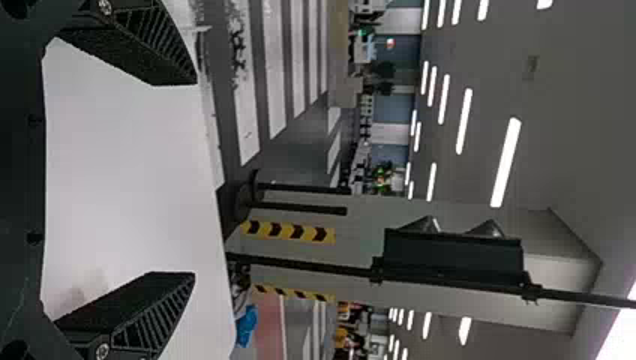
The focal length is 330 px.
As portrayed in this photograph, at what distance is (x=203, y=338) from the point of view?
722 mm

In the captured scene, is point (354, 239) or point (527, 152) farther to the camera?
point (527, 152)

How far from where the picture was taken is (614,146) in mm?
2238

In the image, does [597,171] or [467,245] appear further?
[597,171]

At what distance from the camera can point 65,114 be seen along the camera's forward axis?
374 mm

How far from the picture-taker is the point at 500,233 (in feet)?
6.250

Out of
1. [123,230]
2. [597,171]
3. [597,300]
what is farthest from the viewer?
[597,171]

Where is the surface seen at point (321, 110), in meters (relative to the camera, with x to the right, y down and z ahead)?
(0.066, -1.275, 6.078)

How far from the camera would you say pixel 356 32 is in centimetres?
850.4

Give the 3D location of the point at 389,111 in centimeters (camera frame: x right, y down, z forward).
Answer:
(329.3, -310.1, 1508.5)

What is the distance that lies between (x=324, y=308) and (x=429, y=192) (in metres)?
4.229

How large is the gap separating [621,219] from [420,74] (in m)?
12.151

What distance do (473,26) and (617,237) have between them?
522.9 cm

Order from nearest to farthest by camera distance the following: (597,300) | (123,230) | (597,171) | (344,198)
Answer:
1. (123,230)
2. (597,300)
3. (597,171)
4. (344,198)

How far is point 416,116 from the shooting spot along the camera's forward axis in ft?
45.199

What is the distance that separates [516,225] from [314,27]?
3.856 metres

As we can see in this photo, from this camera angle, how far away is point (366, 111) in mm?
15170

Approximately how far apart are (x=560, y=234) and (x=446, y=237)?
1.505m

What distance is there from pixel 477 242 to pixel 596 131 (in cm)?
159.7

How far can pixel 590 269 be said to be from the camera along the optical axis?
2299 millimetres

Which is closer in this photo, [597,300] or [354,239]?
[597,300]

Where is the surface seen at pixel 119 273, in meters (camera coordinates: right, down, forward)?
(-0.291, 0.140, 0.472)

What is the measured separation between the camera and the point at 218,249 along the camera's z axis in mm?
761
